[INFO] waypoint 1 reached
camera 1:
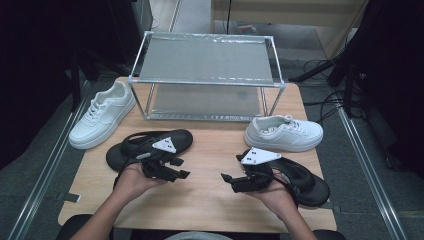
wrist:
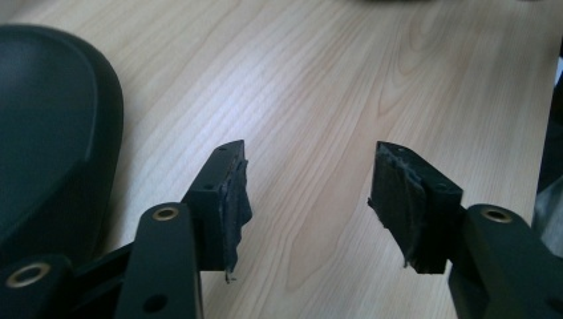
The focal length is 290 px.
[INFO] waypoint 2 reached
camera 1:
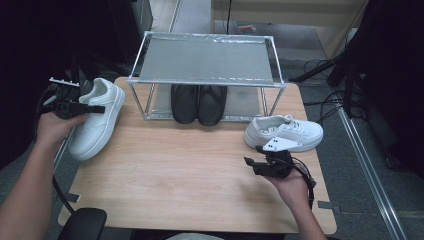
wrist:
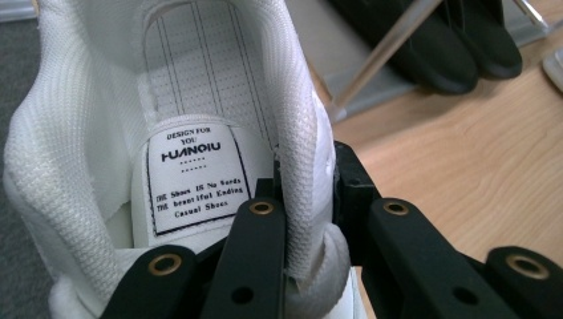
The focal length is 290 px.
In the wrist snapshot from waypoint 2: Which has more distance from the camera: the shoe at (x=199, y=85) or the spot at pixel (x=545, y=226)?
the spot at pixel (x=545, y=226)
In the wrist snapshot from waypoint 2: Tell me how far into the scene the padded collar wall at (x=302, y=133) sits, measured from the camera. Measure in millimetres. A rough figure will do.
around 79mm
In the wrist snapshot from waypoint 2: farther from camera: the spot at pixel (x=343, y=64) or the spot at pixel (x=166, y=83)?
the spot at pixel (x=343, y=64)
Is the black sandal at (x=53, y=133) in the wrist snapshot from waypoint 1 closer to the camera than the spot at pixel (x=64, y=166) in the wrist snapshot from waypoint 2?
no
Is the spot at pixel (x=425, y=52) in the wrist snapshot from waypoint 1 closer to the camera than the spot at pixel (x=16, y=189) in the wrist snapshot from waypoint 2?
no
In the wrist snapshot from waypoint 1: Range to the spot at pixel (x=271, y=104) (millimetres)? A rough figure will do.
around 182mm
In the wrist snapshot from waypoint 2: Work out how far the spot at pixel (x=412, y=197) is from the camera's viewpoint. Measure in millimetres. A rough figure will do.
around 258mm
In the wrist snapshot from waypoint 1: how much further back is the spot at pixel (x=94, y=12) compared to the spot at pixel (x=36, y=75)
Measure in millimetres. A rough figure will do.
around 43mm
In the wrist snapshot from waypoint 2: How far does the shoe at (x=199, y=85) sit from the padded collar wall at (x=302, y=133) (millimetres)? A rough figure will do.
around 99mm
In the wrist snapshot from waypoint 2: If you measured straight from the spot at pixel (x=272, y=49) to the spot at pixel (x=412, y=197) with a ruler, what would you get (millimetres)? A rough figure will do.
around 218mm
